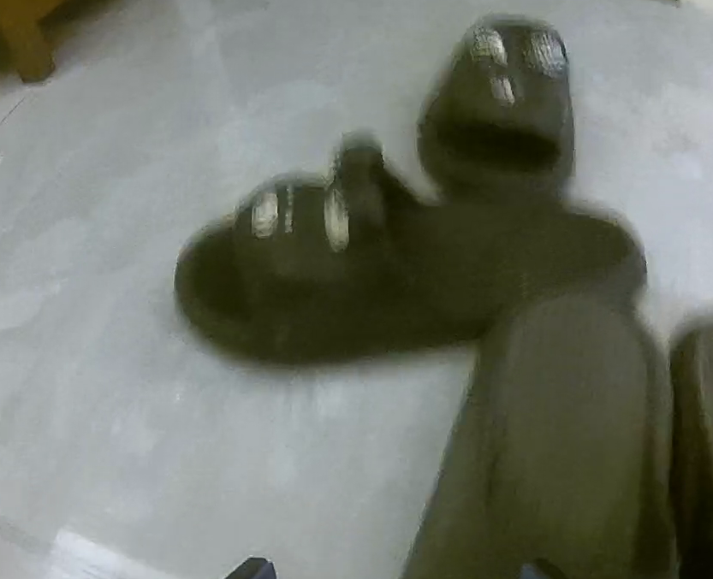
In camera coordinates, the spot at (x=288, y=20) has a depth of 64.4 cm.
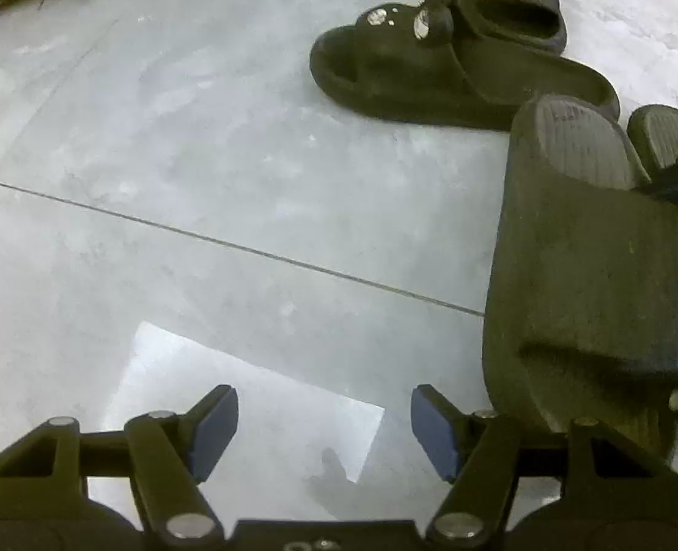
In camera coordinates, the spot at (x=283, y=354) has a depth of 28.6 cm.
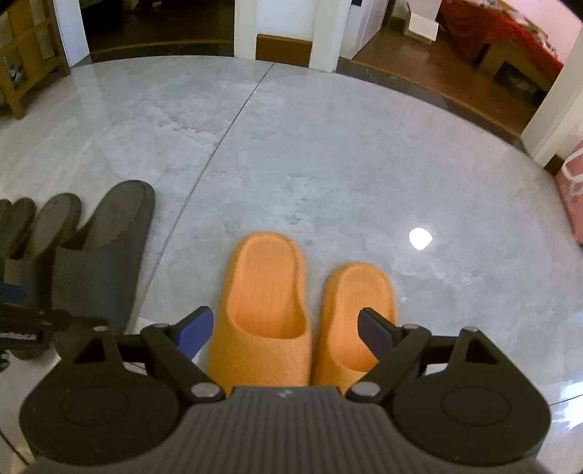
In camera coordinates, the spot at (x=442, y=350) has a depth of 7.7 cm.
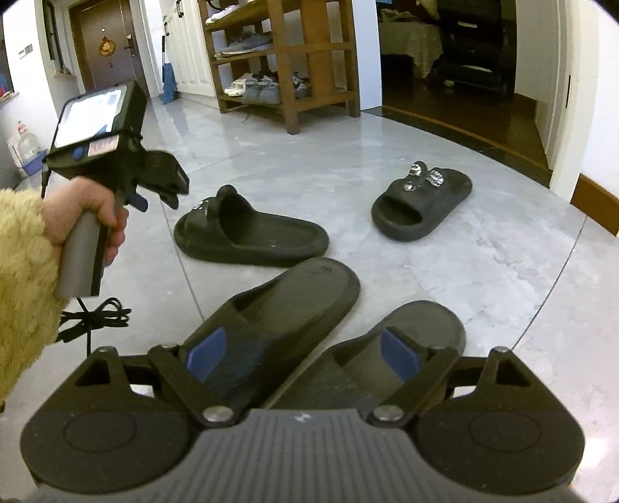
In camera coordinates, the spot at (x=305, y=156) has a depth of 69.5 cm.
